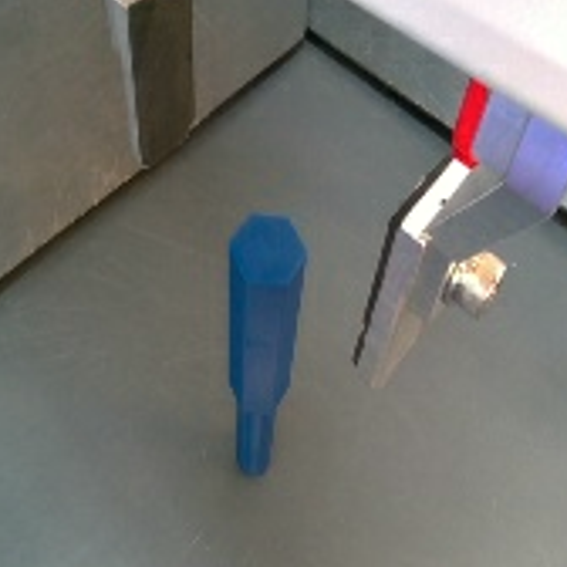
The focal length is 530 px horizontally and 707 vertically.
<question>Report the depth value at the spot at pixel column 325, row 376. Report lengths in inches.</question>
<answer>About 10.0 inches</answer>
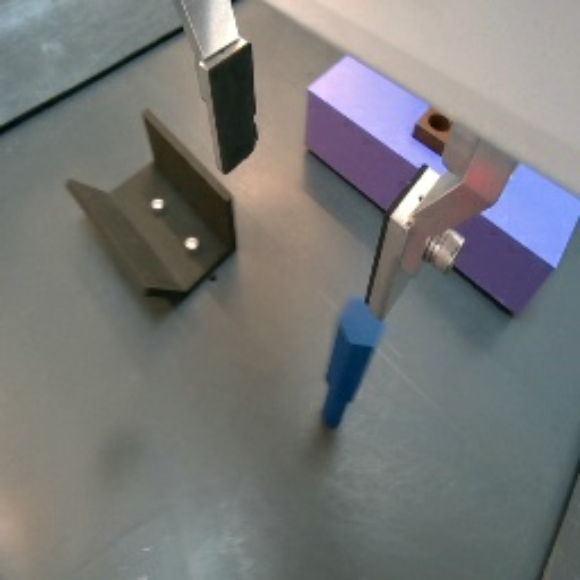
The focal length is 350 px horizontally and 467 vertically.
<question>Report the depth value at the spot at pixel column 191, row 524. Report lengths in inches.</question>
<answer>About 8.8 inches</answer>
